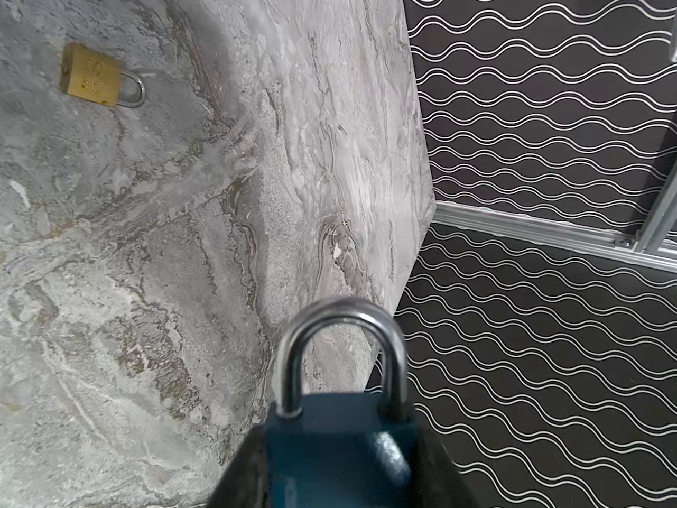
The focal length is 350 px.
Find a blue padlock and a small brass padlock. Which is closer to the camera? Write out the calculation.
Blue padlock: pixel (340, 440), depth: about 8.0 cm
Small brass padlock: pixel (90, 72), depth: about 18.9 cm
Comparison: 8.0 < 18.9
Closer to the camera: blue padlock
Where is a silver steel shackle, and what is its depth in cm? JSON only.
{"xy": [348, 310], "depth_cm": 8.3}
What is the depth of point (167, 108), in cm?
23.9
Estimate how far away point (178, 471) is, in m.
0.31
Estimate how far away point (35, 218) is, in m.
0.19
